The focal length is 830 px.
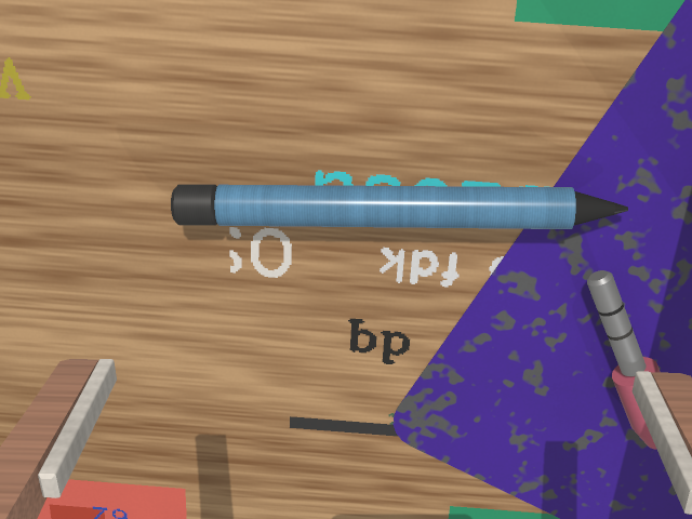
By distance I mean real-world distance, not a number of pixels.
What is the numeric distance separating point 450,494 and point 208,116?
12.8 centimetres

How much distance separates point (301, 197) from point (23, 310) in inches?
3.39

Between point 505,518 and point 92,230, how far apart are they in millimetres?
143

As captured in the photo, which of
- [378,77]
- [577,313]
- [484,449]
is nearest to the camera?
[378,77]

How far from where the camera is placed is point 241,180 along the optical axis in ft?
0.666

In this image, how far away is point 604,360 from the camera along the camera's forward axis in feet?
0.714

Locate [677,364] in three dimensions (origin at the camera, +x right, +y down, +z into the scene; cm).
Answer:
(8.7, 2.8, 21.7)

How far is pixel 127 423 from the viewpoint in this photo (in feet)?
0.780

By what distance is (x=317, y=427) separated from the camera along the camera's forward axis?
234 millimetres

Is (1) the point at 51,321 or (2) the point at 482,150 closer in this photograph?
(2) the point at 482,150

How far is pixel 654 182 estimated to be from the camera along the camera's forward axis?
0.641ft

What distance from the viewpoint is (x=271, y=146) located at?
0.199 m

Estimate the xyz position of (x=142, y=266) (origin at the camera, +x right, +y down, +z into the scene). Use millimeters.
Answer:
(-53, 2, 215)

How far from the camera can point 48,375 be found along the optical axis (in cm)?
23.2

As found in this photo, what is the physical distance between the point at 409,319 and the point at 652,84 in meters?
0.082

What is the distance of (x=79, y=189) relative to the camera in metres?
0.207

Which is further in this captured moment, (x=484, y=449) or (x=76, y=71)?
(x=484, y=449)
